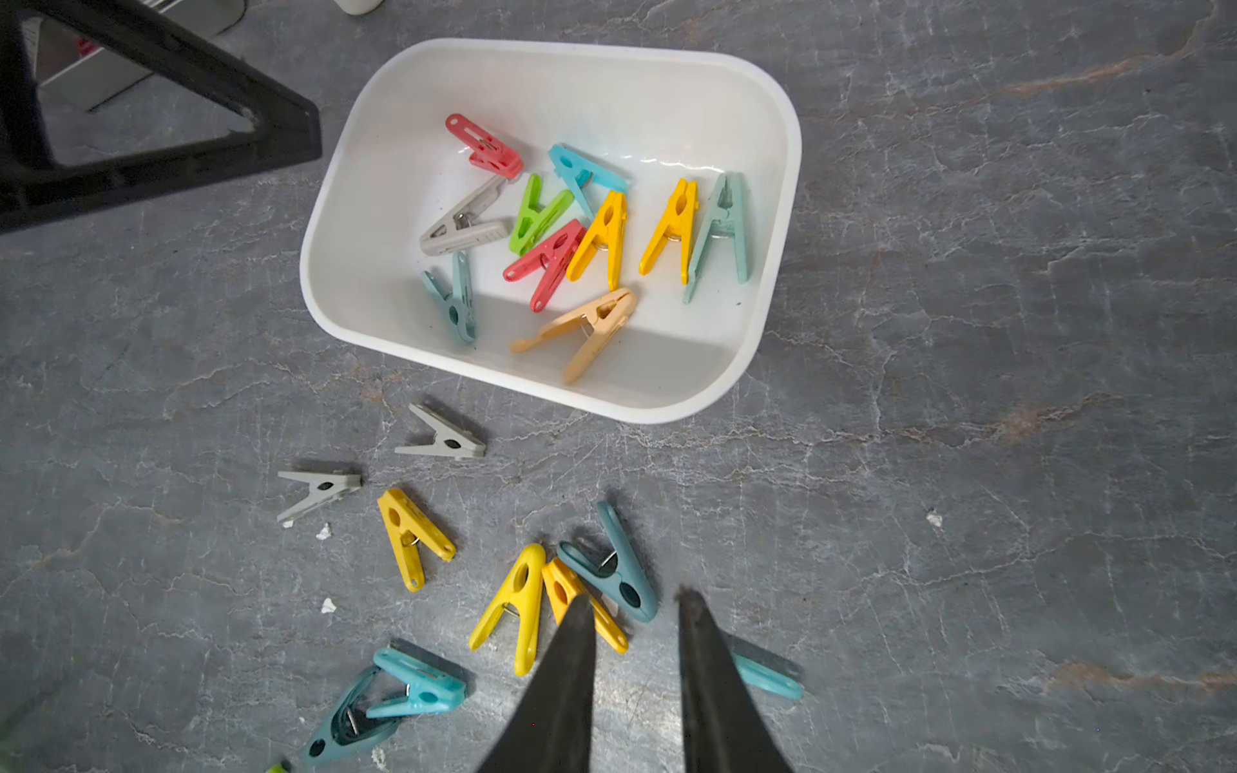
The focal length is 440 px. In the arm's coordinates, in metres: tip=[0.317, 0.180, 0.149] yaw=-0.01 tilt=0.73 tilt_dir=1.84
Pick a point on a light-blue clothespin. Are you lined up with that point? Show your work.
Light-blue clothespin: pixel (620, 581)
Where the gripper would land if lowered straight down: (691, 546)
Gap right in the image: about -0.034 m
Gap up in the image: about -0.015 m
Image right, in the arm's axes = (cos(yaw), sin(yaw)) = (cos(-0.01), sin(-0.01)) = (1.000, -0.010)
Image up, in the arm's axes = (-sin(yaw), cos(yaw)) = (0.010, 1.000)
Move = gap right * image right + gap up * image up = -0.034 * (1.000, -0.010) + (-0.015) * (0.010, 1.000) = (-0.034, -0.015) m
Target = tip + move = (0.317, 0.180) + (-0.034, -0.015) = (0.283, 0.165) m
Distance to move = sqrt((-0.034)^2 + (-0.015)^2) = 0.037 m
Lined up (within 0.02 m)? 0.037 >= 0.02, so no
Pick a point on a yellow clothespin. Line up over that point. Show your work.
Yellow clothespin: pixel (522, 586)
Where the gripper would land if lowered straight down: (691, 546)
Gap right in the image: about -0.091 m
Gap up in the image: about -0.022 m
Image right, in the arm's axes = (cos(yaw), sin(yaw)) = (cos(-0.01), sin(-0.01)) = (1.000, -0.010)
Image up, in the arm's axes = (-sin(yaw), cos(yaw)) = (0.010, 1.000)
Move = gap right * image right + gap up * image up = -0.091 * (1.000, -0.010) + (-0.022) * (0.010, 1.000) = (-0.091, -0.021) m
Target = tip + move = (0.317, 0.180) + (-0.091, -0.021) = (0.226, 0.159) m
Distance to move = sqrt((-0.091)^2 + (-0.021)^2) = 0.093 m
Lined up before the move (within 0.02 m)? 0.093 >= 0.02, so no
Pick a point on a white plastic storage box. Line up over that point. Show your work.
White plastic storage box: pixel (667, 114)
Where the gripper would land if lowered straight down: (691, 546)
Gap right in the image: about -0.004 m
Gap up in the image: about 0.207 m
Image right, in the arm's axes = (cos(yaw), sin(yaw)) = (cos(-0.01), sin(-0.01)) = (1.000, -0.010)
Image up, in the arm's axes = (-sin(yaw), cos(yaw)) = (0.010, 1.000)
Move = gap right * image right + gap up * image up = -0.004 * (1.000, -0.010) + 0.207 * (0.010, 1.000) = (-0.002, 0.207) m
Target = tip + move = (0.317, 0.180) + (-0.002, 0.207) = (0.315, 0.387) m
Distance to move = sqrt((-0.002)^2 + 0.207^2) = 0.207 m
Lined up before the move (within 0.02 m)? 0.207 >= 0.02, so no
